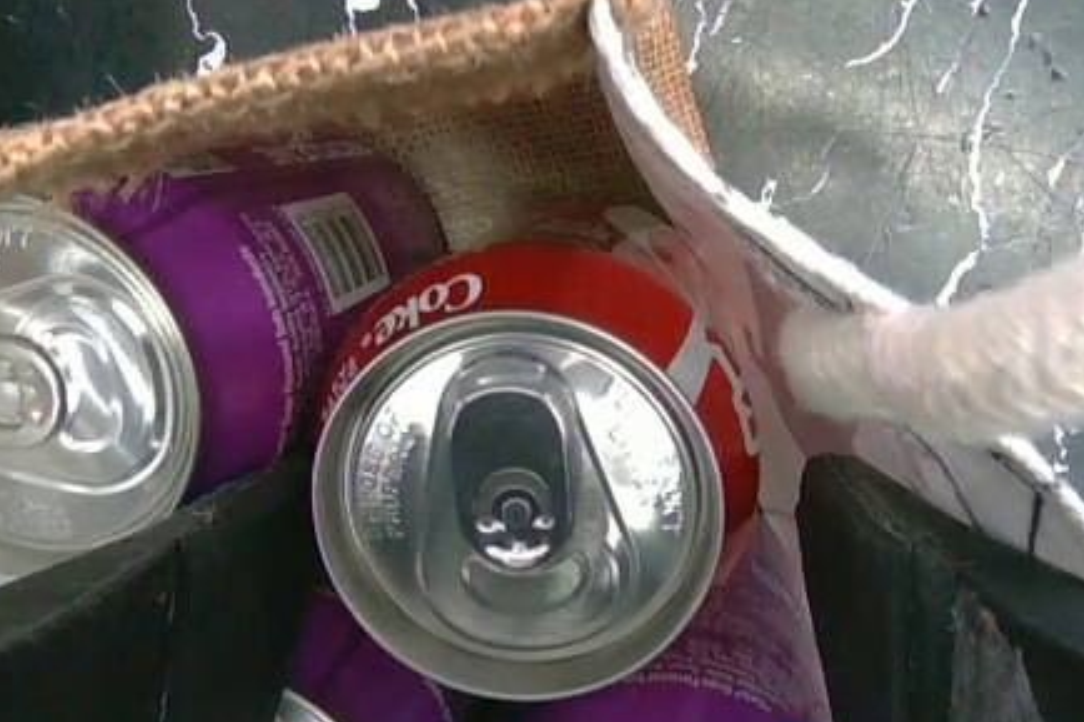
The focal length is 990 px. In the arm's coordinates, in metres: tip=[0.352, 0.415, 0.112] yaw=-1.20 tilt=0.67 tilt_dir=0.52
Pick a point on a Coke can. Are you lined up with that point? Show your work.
Coke can: pixel (538, 470)
Spot straight below the gripper: (560, 472)
Offset right in the picture ≈ -0.001 m
Offset up in the picture ≈ 0.007 m
Picture right, in the arm's axes = (cos(yaw), sin(yaw)) = (cos(-1.20), sin(-1.20)) = (0.362, -0.932)
Picture up, in the arm's axes = (-sin(yaw), cos(yaw)) = (0.932, 0.362)
Move = offset right · picture right + offset up · picture up = -0.001 · (0.362, -0.932) + 0.007 · (0.932, 0.362) = (0.006, 0.003) m
New position = tip + move = (0.352, 0.415) + (0.006, 0.003) = (0.358, 0.418) m
Length of the move = √(0.006² + 0.003²) = 0.007 m
Lined up (within 0.02 m)? 0.007 < 0.02, so yes
